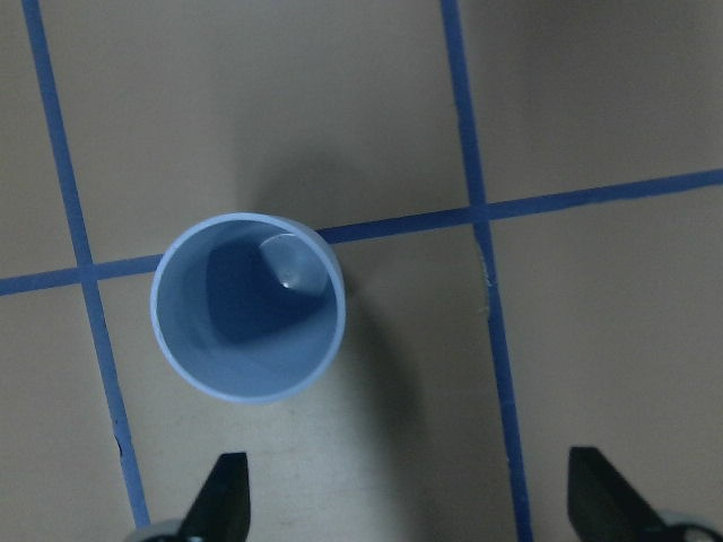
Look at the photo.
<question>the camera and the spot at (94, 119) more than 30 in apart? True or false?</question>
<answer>False</answer>
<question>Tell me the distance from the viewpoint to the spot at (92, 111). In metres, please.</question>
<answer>The depth is 0.274 m.</answer>
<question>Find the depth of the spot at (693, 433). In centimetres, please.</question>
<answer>Approximately 30.0 cm.</answer>
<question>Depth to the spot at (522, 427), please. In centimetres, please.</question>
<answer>I'd estimate 30.0 cm.</answer>
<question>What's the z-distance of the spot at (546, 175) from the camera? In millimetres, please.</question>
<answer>The spot at (546, 175) sits about 278 mm away.</answer>
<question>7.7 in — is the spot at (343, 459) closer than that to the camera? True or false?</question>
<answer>False</answer>
